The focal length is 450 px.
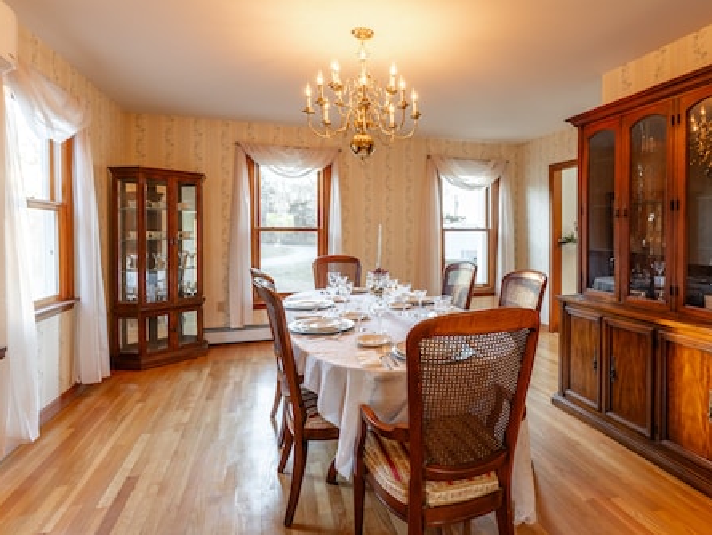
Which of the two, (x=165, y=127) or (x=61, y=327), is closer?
(x=61, y=327)

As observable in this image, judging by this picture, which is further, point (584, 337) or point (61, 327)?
point (61, 327)

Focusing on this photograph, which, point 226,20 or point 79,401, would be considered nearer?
point 226,20

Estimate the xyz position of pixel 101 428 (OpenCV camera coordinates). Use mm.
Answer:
(-1593, 1011, 3210)

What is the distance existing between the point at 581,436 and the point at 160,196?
419cm

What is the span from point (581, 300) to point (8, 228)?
11.2 feet

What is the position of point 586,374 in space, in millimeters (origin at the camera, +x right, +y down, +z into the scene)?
(1564, 715, 2925)

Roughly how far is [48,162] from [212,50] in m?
1.53

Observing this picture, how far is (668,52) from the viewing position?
260 centimetres

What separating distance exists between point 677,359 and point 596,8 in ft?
6.37

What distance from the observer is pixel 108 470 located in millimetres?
2681

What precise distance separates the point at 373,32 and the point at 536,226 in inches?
150

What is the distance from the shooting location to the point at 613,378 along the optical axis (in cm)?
268

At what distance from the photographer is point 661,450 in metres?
2.36

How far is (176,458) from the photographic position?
109 inches

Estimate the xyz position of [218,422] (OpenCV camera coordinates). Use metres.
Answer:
(-0.89, 1.01, 3.23)

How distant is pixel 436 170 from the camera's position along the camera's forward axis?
18.3 feet

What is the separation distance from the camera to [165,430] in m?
3.14

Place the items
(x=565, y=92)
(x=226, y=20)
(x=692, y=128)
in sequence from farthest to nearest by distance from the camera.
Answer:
(x=565, y=92), (x=226, y=20), (x=692, y=128)

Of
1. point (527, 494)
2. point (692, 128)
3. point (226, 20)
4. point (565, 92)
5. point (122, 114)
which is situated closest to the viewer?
point (527, 494)

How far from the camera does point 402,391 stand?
5.72 feet

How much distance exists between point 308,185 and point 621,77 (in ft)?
11.7

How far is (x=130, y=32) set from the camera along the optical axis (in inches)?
113
